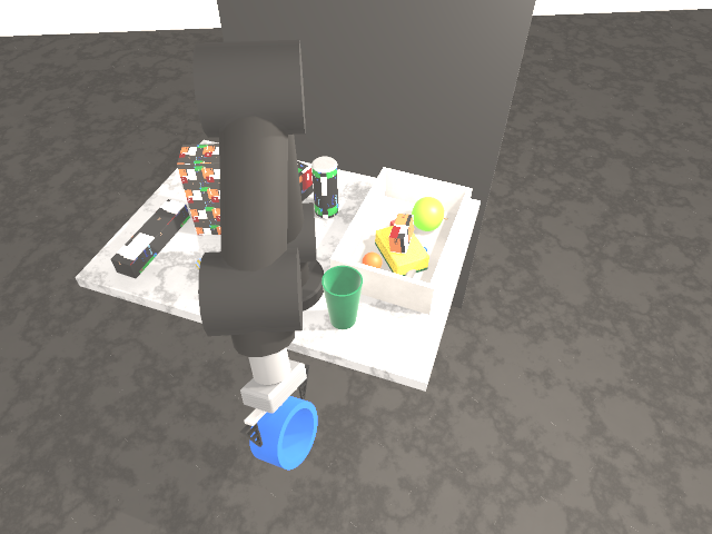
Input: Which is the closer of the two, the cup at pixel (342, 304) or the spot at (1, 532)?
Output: cup at pixel (342, 304)
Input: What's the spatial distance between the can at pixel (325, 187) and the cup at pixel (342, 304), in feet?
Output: 1.0
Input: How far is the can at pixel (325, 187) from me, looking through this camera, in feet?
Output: 3.7
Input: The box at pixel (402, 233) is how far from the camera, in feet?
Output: 3.4
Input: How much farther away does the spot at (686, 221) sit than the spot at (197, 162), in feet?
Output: 3.6
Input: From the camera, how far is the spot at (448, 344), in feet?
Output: 5.6
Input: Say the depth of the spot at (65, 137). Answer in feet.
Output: 8.1
